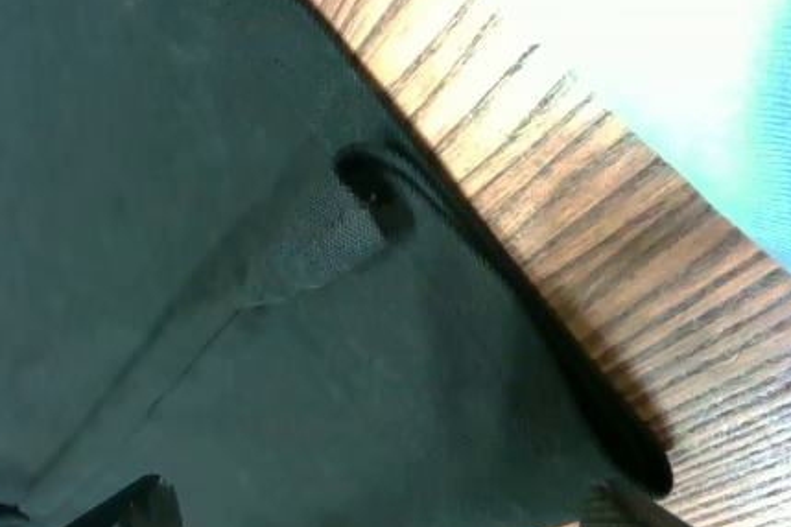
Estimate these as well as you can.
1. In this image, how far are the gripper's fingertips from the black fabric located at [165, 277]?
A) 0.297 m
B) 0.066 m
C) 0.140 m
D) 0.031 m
C
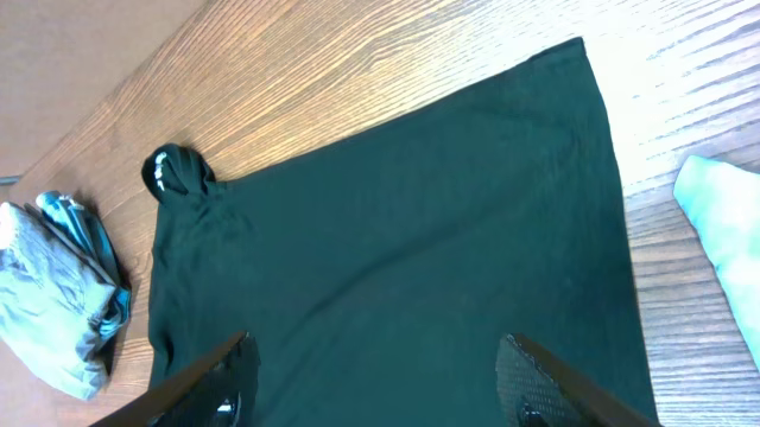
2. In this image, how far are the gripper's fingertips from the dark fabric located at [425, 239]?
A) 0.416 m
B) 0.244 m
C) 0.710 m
B
